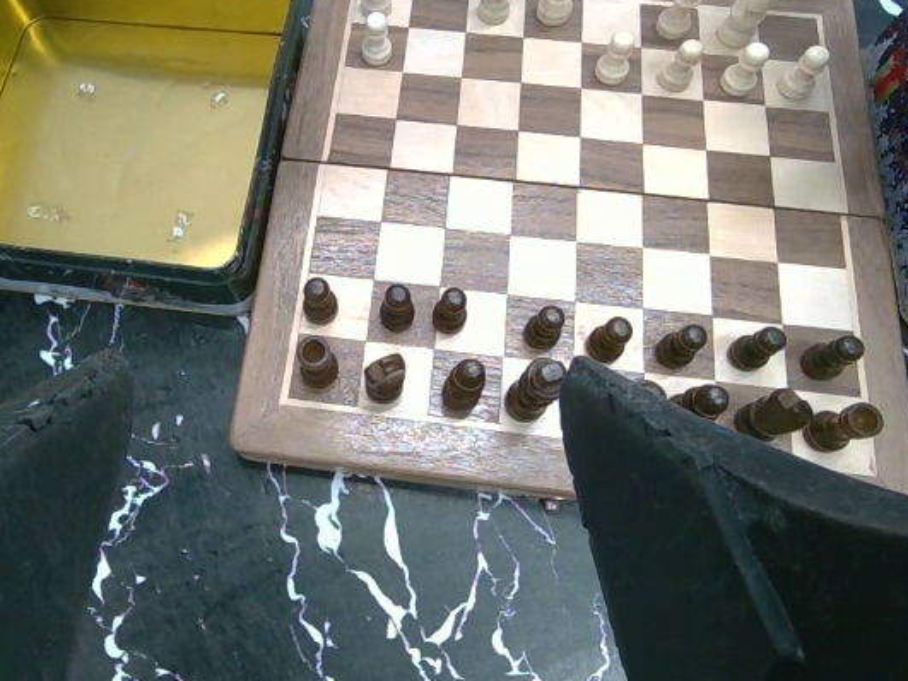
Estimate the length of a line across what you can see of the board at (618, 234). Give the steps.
Real size ≈ 28.7 cm
Edge pixels: (273, 206), (888, 257)
Apparent size = sqrt((888 - 273)^2 + (257 - 206)^2) = 617 px
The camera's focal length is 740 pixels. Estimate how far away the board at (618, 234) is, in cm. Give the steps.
Depth = focal length * real size / apparent size = 740 * 28.7 / 617 = 34.4 cm
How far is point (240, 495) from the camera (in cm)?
33.3
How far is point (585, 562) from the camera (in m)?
0.317
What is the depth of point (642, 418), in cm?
10.8
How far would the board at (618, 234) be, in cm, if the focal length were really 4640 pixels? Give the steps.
Depth = focal length * real size / apparent size = 4640 * 28.7 / 617 = 215.8 cm
